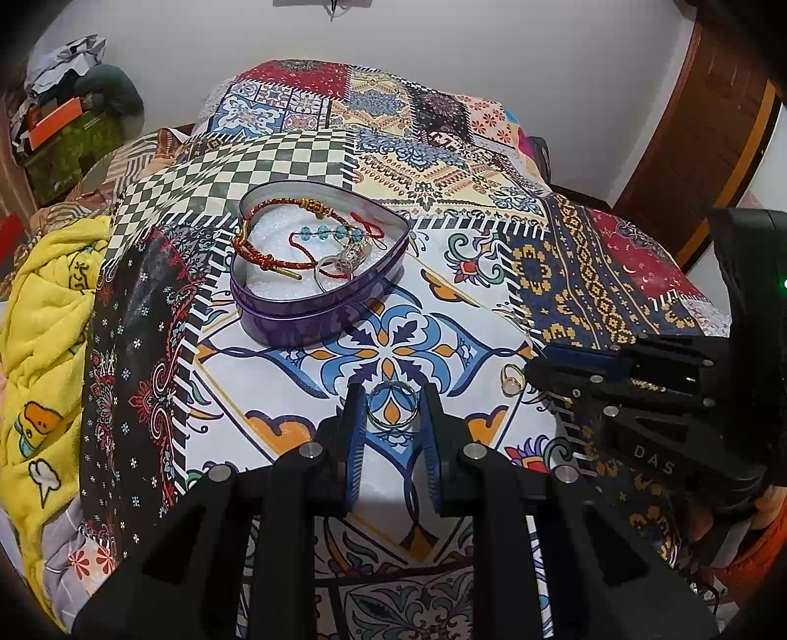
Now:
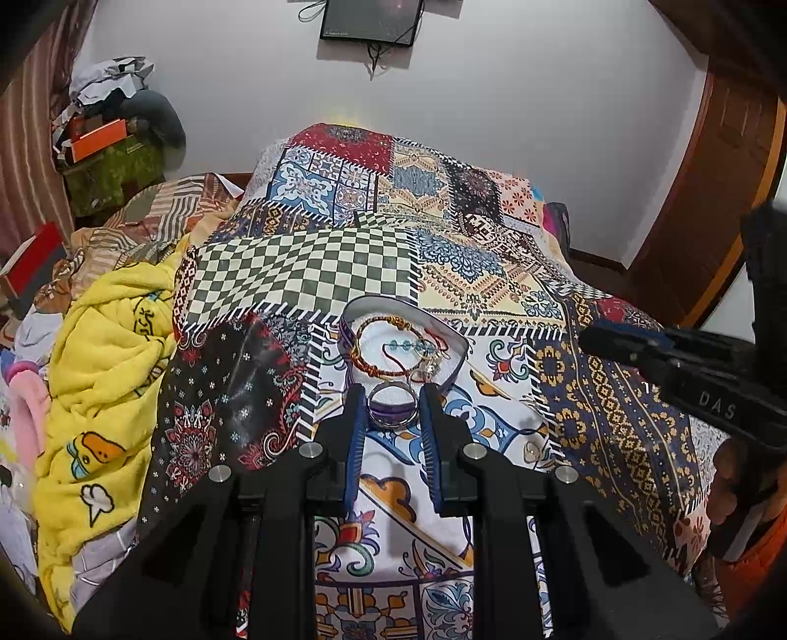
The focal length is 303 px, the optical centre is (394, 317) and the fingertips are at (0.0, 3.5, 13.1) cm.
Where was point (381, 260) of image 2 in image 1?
[309, 155]
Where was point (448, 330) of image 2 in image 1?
[385, 215]
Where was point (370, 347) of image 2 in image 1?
[275, 238]
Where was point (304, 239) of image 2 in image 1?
[229, 150]
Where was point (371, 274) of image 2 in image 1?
[295, 170]
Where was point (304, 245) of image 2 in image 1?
[226, 155]
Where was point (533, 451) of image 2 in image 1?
[515, 378]
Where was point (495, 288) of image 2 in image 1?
[454, 178]
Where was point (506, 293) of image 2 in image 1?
[469, 184]
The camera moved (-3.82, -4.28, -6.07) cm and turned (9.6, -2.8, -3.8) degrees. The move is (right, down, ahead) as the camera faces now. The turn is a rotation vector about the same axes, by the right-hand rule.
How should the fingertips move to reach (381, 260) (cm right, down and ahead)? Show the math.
Match in image 1: (309, 155)
Lens distortion: too large to triangulate
Estimated depth: about 30.2 cm
Right of the camera = (x - centre x) * depth / focal length = (381 - 394) * 30.2 / 303 = -1.3 cm
Down from the camera = (y - centre y) * depth / focal length = (260 - 317) * 30.2 / 303 = -5.7 cm
From the fingertips = (right, down, depth) - fingertips = (-1.3, -5.7, 30.2) - (0.0, 3.5, 13.1) = (-1.3, -9.2, 17.1) cm
Is that point where the fingertips would close? no
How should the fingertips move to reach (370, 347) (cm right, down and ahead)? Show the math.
Match in image 1: (275, 238)
Lens distortion: too large to triangulate
Estimated depth: about 21.7 cm
Right of the camera = (x - centre x) * depth / focal length = (370 - 394) * 21.7 / 303 = -1.7 cm
Down from the camera = (y - centre y) * depth / focal length = (347 - 317) * 21.7 / 303 = 2.1 cm
From the fingertips = (right, down, depth) - fingertips = (-1.7, 2.1, 21.7) - (0.0, 3.5, 13.1) = (-1.7, -1.4, 8.6) cm
Is that point where the fingertips would close? no
